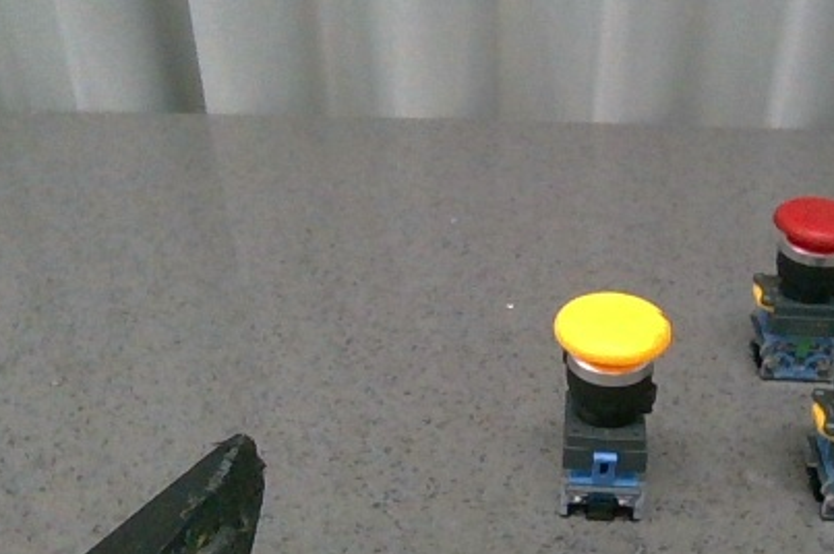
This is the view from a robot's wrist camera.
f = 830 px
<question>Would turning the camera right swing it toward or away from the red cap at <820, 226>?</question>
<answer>toward</answer>
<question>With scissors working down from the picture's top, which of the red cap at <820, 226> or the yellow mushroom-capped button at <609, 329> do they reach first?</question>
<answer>the red cap</answer>
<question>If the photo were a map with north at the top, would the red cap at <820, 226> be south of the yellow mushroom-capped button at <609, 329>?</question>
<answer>no</answer>
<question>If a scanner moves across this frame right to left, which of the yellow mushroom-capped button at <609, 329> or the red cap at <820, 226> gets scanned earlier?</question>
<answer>the red cap</answer>
